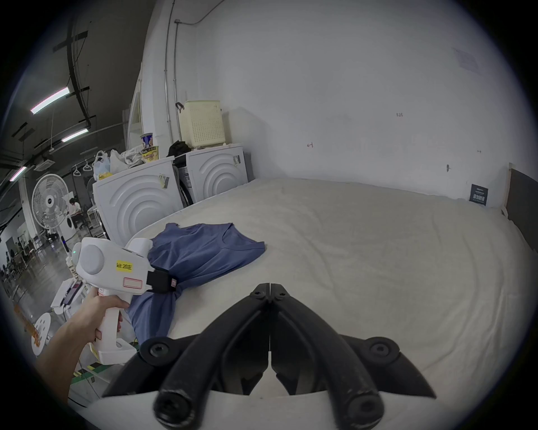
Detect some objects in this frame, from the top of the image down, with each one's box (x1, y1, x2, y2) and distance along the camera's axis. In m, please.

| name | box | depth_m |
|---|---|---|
| beige plastic basket | [178, 101, 225, 148] | 1.201 |
| white washing machine | [180, 144, 248, 203] | 1.103 |
| blue shirt | [126, 223, 265, 344] | 0.391 |

